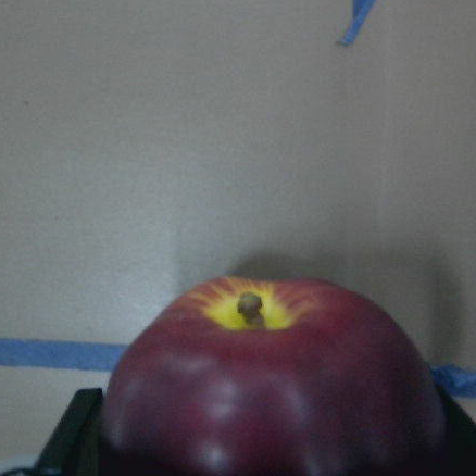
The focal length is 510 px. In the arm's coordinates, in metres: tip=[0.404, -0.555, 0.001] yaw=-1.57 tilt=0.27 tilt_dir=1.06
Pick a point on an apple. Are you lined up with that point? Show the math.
Apple: at (270, 378)
Spot straight below the gripper: (256, 393)
Error right in the picture ~ 0.013 m
Error up in the picture ~ 0.022 m
Picture right, in the arm's axes = (cos(yaw), sin(yaw)) = (cos(-1.57), sin(-1.57)) = (0.001, -1.000)
Picture up, in the arm's axes = (-sin(yaw), cos(yaw)) = (1.000, 0.001)
Move = error right * picture right + error up * picture up = 0.013 * (0.001, -1.000) + 0.022 * (1.000, 0.001) = (0.022, -0.013) m
Goal = tip + move = (0.404, -0.555) + (0.022, -0.013) = (0.426, -0.568) m
Length of the move = sqrt(0.022**2 + (-0.013)**2) = 0.026 m
Lined up (within 0.02 m)? 0.026 >= 0.02, so no
